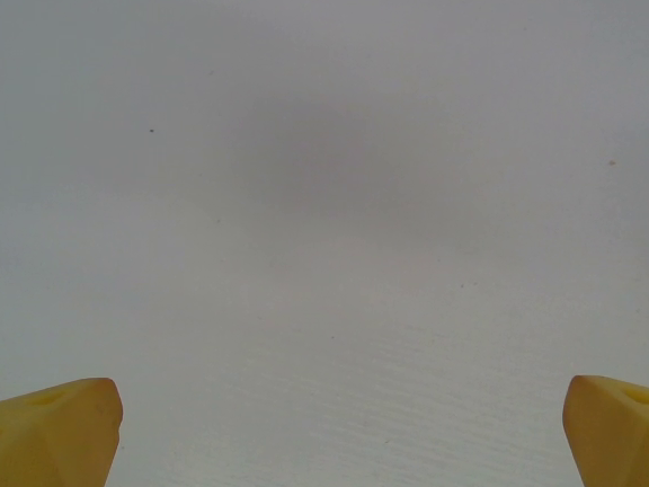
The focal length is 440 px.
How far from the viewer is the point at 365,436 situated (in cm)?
20.4

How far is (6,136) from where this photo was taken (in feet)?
0.719

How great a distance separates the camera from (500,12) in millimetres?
240

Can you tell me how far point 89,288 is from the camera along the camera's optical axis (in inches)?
8.25

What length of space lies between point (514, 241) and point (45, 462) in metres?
0.209

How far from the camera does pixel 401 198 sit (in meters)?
0.222

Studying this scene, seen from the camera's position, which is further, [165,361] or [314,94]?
[314,94]

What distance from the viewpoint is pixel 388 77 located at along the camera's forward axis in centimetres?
23.2

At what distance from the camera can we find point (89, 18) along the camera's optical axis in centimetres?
23.0

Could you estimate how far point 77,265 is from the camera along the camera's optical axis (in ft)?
0.692

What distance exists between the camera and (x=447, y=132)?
0.229 meters

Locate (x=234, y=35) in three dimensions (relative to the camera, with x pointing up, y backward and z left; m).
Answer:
(0.110, -0.232, 0.047)

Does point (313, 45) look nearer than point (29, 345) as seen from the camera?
No

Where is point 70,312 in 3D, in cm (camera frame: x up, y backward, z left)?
(-3.3, -20.7, 12.0)

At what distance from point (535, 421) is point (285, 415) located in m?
0.118

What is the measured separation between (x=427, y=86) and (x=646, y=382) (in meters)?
0.183

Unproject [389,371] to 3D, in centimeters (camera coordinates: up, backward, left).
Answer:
(-6.0, -20.9, -3.1)

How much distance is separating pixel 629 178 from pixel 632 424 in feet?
0.659

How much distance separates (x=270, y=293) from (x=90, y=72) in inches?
5.82

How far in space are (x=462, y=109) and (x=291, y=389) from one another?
16.6 cm
